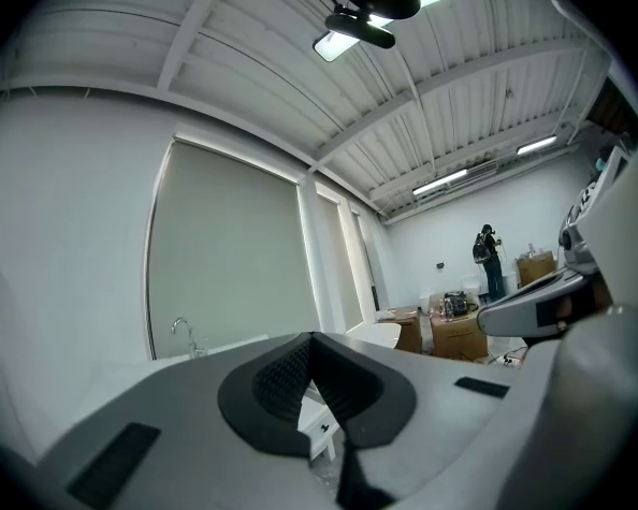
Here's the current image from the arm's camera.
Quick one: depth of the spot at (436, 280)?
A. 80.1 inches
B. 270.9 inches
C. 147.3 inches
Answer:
C. 147.3 inches
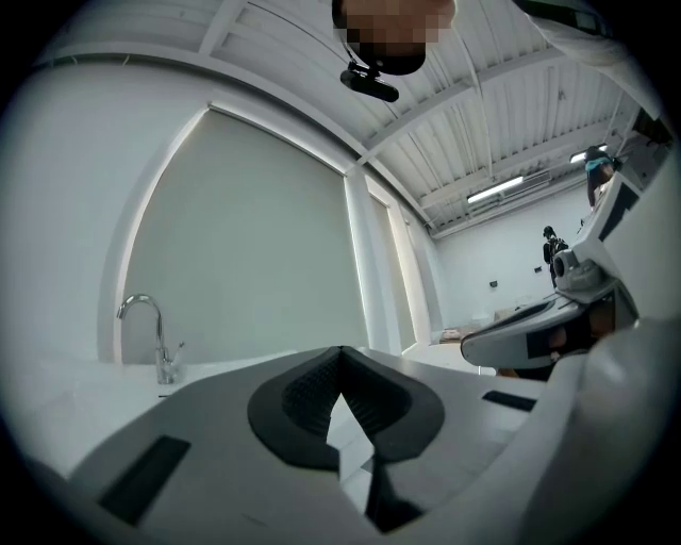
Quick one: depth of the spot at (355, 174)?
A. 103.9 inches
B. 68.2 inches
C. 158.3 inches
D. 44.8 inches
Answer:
B. 68.2 inches
